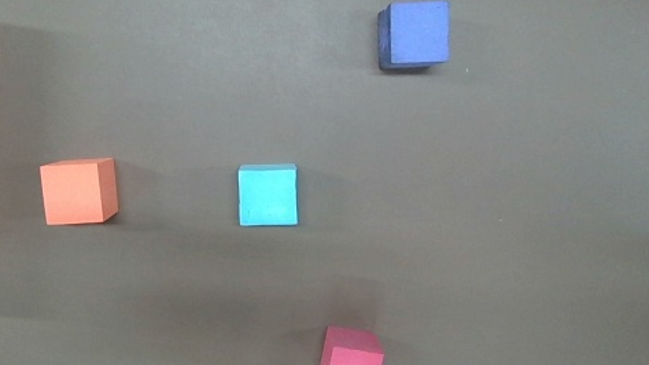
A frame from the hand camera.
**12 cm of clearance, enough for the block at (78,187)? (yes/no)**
Yes.

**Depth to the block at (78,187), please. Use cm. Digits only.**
54.9

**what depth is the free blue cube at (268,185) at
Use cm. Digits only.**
55.7

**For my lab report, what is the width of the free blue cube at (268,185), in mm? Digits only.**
59

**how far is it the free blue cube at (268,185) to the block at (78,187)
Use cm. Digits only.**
19.6

